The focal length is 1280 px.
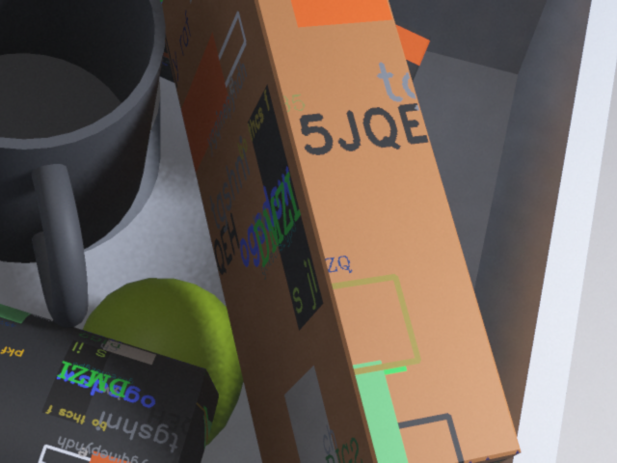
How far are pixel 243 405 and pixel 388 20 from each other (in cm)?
21.5

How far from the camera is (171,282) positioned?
18.69 inches

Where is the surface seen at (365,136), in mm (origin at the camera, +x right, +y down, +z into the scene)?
(15, -25, 332)

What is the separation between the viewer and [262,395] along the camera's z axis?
0.38m

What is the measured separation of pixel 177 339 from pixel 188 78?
0.10m

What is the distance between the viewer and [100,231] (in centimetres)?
41.1

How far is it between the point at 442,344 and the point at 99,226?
0.14 meters

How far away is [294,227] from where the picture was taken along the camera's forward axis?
332mm

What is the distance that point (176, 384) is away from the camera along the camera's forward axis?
35.9cm

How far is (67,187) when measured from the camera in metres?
0.35

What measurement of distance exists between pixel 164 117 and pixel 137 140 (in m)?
0.21

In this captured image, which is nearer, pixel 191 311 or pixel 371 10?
pixel 371 10

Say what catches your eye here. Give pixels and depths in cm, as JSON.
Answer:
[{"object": "mug", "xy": [28, 95], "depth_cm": 42.8}]

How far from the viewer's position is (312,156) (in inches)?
12.83

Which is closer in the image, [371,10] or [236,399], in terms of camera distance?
[371,10]

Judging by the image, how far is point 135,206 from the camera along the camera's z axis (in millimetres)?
548

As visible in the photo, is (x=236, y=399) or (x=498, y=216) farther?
(x=498, y=216)

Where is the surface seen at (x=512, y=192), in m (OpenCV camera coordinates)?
(0.080, -0.015, 0.505)
